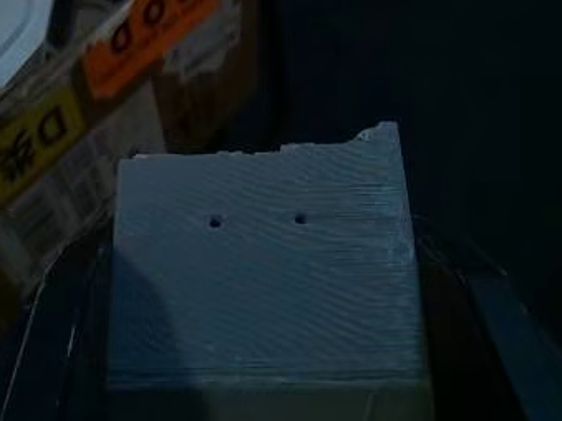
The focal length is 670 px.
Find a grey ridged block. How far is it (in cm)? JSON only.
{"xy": [271, 387], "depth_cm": 8.1}
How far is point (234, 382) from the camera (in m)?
0.08
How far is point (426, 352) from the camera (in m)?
0.08
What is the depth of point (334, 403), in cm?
8.1
